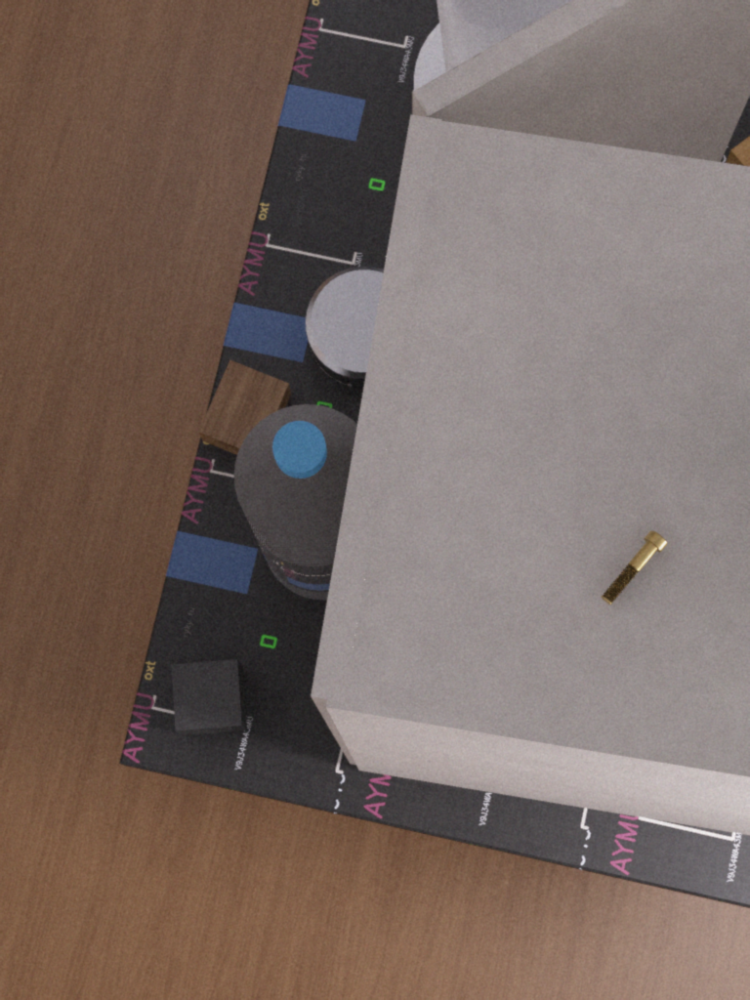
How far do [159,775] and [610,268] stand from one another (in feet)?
4.31

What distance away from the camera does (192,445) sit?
211.2 cm

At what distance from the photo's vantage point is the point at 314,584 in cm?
128.4

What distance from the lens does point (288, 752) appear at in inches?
52.72

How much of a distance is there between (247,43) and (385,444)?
4.850 feet

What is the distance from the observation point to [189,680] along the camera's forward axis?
4.278 ft

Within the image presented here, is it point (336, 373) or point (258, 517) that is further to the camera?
point (336, 373)

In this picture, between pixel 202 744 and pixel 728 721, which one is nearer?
pixel 728 721

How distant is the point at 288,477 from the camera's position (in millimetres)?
1079

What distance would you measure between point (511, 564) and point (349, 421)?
0.34 metres

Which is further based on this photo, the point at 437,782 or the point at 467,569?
the point at 437,782

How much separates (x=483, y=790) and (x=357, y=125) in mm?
507

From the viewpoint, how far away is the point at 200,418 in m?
2.12

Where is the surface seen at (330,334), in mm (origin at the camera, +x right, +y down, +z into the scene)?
(-32, -120, 1361)

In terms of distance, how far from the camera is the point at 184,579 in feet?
4.47

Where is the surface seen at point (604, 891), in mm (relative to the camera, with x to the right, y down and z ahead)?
(245, 418, 2011)

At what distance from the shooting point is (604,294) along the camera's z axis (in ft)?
2.74
